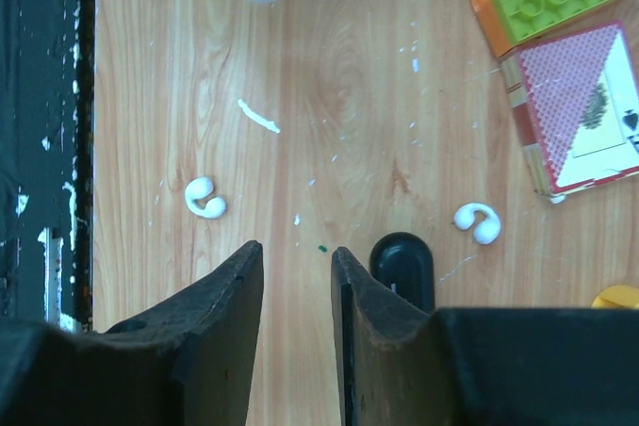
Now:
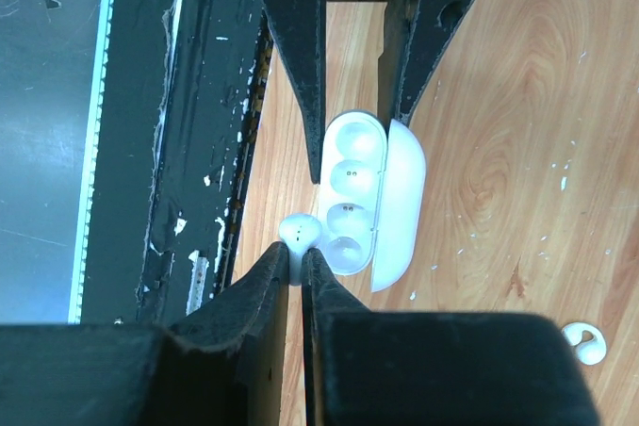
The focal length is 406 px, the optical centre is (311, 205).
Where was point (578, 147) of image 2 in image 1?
[418, 27]
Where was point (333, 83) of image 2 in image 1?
[165, 10]
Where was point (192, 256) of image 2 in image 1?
[43, 238]
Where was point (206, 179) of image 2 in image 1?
[45, 142]
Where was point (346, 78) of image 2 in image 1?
[178, 3]
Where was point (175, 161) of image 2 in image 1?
[4, 129]
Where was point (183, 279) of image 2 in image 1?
[34, 267]
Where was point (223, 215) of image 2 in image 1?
[71, 179]
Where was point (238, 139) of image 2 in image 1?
[75, 90]
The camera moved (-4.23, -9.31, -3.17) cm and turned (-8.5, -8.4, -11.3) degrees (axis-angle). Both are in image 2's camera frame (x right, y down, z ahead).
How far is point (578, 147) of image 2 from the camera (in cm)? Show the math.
Same point in image 1: (418, 27)
Lens distortion: small
Corrected for the turn = (418, 27) rotated by (8.5, 8.4, 11.3) degrees = (541, -29)
Shift in y = -29 − 147 = -176 px
Pixels from centre = -29 − 205 = -234 px
Depth = (focal length × move down − pixels from centre × move ahead) ÷ shift = (406 × (-9.31) − (-234) × (-3.17)) ÷ (-176) = (-3779.86 − 741.78) ÷ (-176) = -4521.64 ÷ (-176) = 25.7 cm
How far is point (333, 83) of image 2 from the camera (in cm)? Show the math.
Same point in image 1: (165, 10)
Lens distortion: small
Corrected for the turn = (165, 10) rotated by (8.5, 8.4, 11.3) degrees = (268, -83)
Shift in y = -83 − 83 = -166 px
Pixels from centre = -83 − 205 = -288 px
Depth = (focal length × move down − pixels from centre × move ahead) ÷ shift = (406 × (-9.31) − (-288) × (-3.17)) ÷ (-166) = (-3779.86 − 912.96) ÷ (-166) = -4692.82 ÷ (-166) = 28.3 cm
